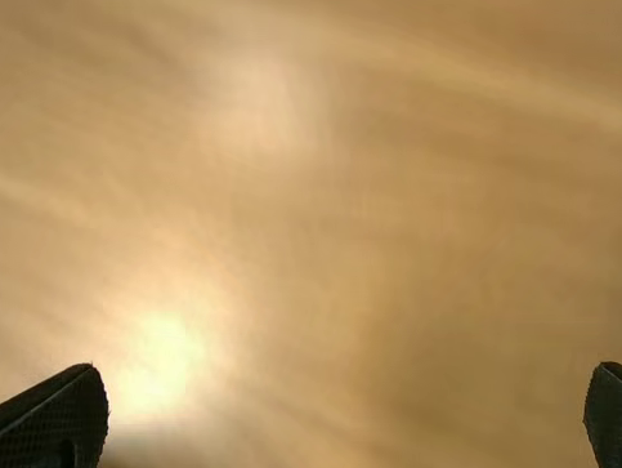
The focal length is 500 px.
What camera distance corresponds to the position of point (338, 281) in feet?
0.635

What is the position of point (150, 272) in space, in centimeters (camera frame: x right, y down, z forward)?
(-6.4, 1.5, 20.6)

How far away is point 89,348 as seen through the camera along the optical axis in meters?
0.206

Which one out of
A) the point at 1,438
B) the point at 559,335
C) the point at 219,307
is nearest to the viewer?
the point at 1,438

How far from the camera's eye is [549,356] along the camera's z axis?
7.01 inches

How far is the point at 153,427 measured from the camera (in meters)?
0.198

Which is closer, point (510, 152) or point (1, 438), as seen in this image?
point (1, 438)

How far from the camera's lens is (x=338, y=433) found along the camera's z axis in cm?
18.7

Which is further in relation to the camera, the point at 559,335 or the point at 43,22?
the point at 43,22

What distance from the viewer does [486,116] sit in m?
0.192

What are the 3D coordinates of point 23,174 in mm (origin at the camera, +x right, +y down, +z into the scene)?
(-123, -26, 220)

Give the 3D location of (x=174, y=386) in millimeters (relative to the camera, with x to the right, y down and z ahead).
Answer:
(-52, 58, 198)

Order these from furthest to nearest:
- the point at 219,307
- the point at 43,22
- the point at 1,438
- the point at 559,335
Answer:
the point at 43,22, the point at 219,307, the point at 559,335, the point at 1,438

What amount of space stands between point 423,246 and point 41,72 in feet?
0.602

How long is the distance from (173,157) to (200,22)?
0.062 meters

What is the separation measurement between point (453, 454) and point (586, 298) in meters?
0.074

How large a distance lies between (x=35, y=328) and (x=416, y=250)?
157mm

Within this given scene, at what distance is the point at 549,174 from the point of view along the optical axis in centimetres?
18.6

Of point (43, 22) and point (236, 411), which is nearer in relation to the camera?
point (236, 411)

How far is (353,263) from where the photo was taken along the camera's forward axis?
0.635 ft

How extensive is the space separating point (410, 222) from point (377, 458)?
0.087 m

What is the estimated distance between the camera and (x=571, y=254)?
0.181m

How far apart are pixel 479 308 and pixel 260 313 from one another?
0.083 metres
